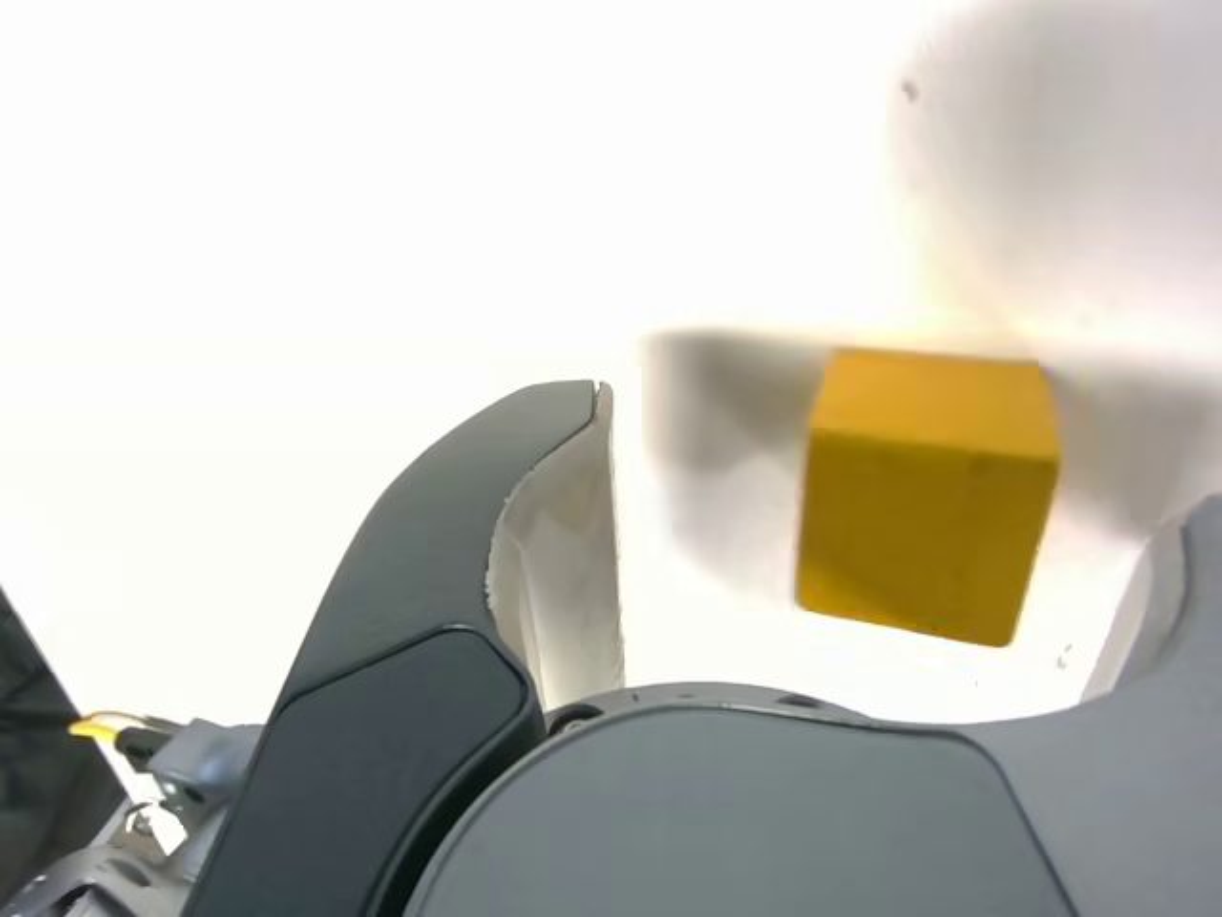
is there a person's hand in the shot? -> No, no hand visible
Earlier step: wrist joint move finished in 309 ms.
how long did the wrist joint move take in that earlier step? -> The wrist joint move took 309 ms.
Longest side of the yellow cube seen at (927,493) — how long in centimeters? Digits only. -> 5.2
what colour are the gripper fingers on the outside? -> Dark grey
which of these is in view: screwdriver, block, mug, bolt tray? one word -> Block
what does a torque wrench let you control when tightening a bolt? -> How much torque is applied
